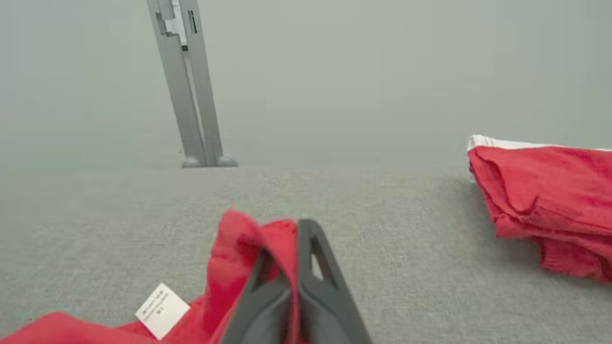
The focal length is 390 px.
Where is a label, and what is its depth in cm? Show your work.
Location: (163, 309)
Endpoints: (146, 327), (176, 294)
Apparent size = sqrt((176 - 146)^2 + (327 - 294)^2) = 45 px
True size ≈ 2.7 cm
Depth = focal length * true size / apparent size = 390 * 2.7 / 45 = 23.4 cm
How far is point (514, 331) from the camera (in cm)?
23.1
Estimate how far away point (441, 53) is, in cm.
62.7
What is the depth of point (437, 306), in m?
0.249
